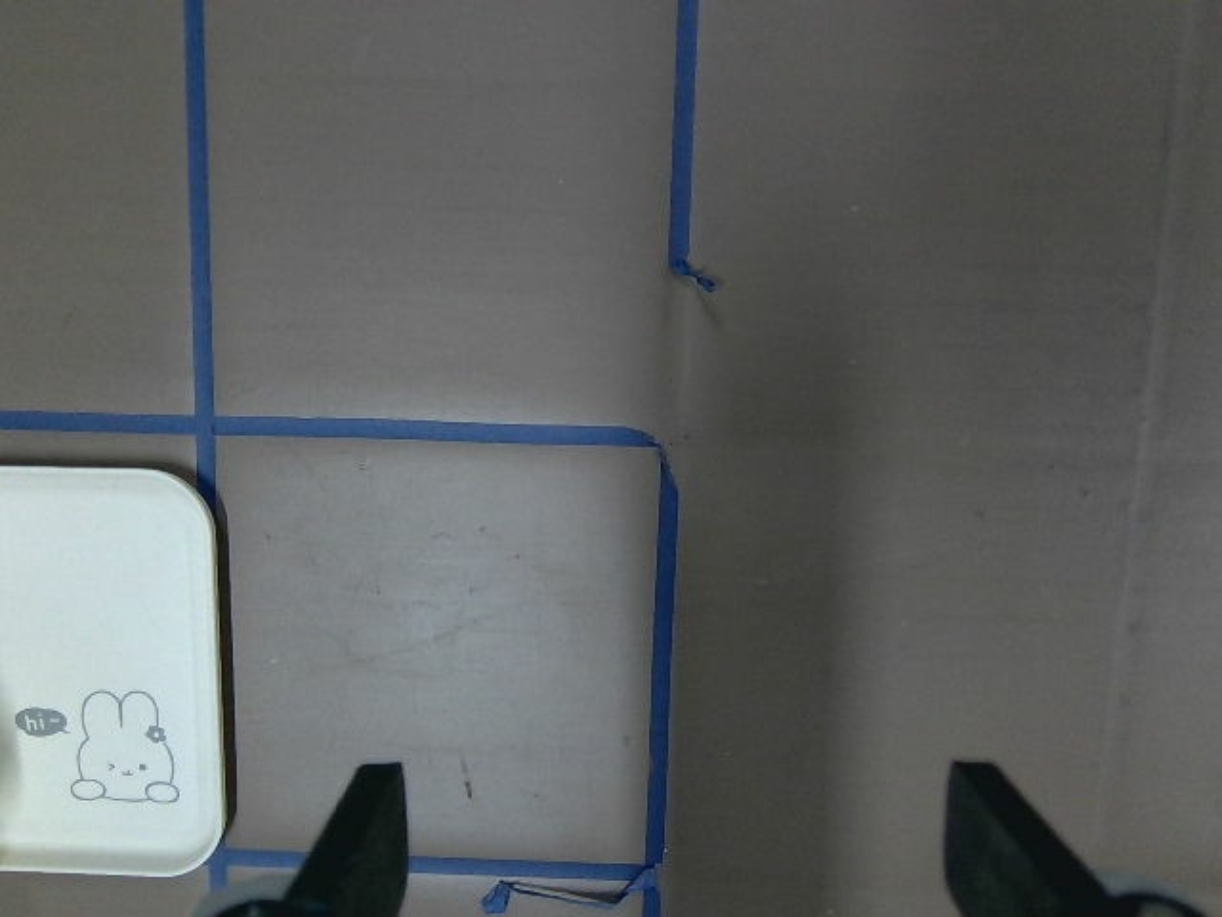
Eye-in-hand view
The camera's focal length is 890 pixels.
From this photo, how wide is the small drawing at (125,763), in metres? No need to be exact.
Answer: 0.05 m
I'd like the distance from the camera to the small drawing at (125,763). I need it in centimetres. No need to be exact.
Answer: 48 cm
